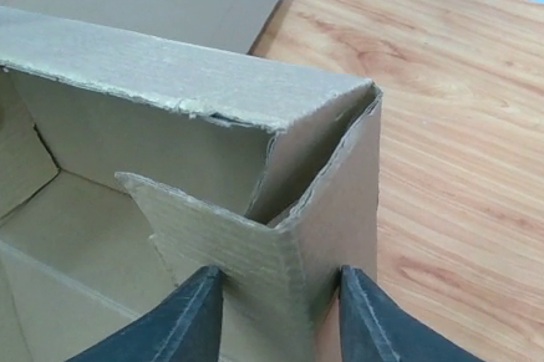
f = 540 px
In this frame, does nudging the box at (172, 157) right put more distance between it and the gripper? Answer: No.
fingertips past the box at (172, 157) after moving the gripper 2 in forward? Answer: No.
